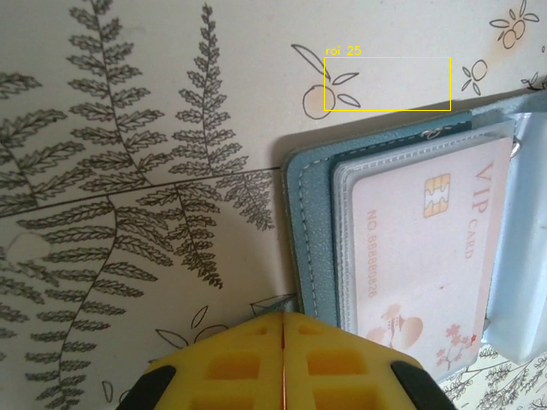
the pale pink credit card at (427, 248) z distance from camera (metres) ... 0.097
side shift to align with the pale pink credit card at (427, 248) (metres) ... 0.042 to the right
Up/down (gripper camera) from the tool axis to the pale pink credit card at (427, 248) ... up
